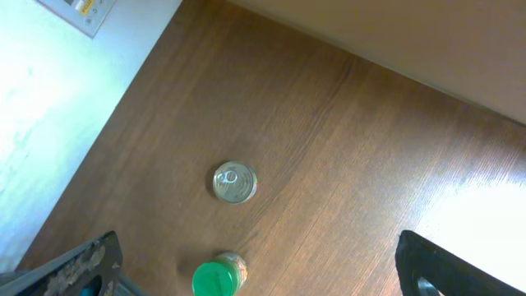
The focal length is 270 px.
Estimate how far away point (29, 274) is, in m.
0.07
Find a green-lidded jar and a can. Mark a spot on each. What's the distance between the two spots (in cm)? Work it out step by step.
Green-lidded jar: at (219, 275), depth ≈ 39.9 cm
Can: at (234, 181), depth ≈ 47.5 cm
Difference in the image plane ≈ 13.3 cm
Depth difference = 47.5 − 39.9 = 7.6 cm
Straight-line distance = √(difference in the image plane² + depth difference²) = √(13.3² + 7.6²) = 15.3 cm
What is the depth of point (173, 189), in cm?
53.3
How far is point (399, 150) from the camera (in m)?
0.45
